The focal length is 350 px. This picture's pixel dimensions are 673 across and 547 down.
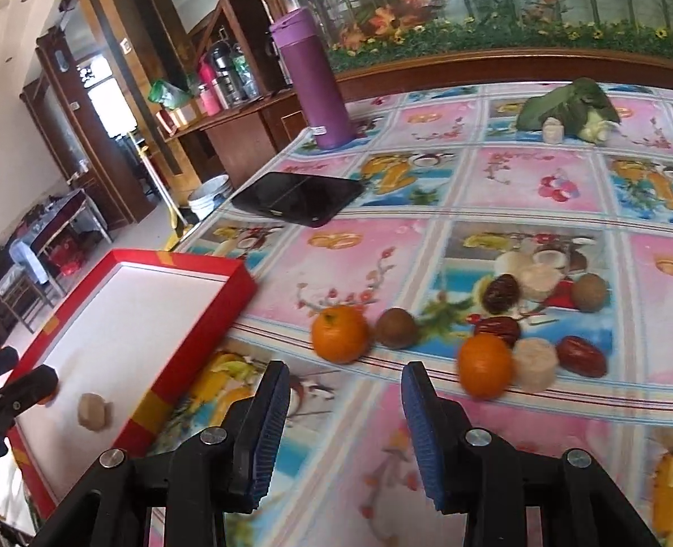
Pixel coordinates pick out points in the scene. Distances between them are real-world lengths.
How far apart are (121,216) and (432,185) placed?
3974 millimetres

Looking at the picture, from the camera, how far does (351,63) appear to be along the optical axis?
49.49 inches

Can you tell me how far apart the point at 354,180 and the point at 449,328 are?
21.8 centimetres

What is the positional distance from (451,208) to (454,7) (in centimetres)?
117.6

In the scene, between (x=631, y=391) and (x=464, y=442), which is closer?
(x=464, y=442)

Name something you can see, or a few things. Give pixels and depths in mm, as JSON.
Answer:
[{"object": "loose fruit", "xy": [534, 362], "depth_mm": 146}]

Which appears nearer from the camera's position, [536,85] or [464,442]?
[464,442]

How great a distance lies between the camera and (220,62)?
1547 mm

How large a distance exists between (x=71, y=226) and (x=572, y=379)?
454.3cm

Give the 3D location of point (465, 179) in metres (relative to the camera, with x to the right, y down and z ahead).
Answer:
(0.126, -0.093, 0.318)

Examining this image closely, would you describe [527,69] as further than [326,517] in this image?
Yes

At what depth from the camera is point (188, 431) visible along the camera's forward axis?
0.199 m

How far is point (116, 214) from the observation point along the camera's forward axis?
11.100ft

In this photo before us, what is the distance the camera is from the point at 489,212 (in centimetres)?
26.5

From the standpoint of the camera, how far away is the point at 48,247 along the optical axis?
2899 mm

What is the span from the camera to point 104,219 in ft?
11.246

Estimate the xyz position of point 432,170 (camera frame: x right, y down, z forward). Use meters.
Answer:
(0.102, -0.110, 0.353)

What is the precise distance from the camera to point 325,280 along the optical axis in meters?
0.273
